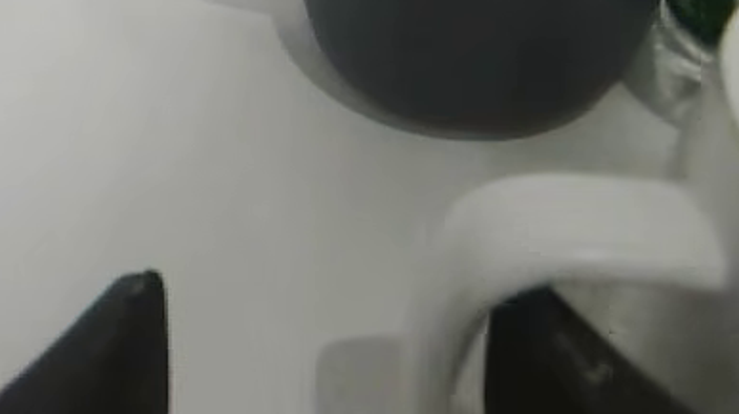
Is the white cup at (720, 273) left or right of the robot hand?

Right

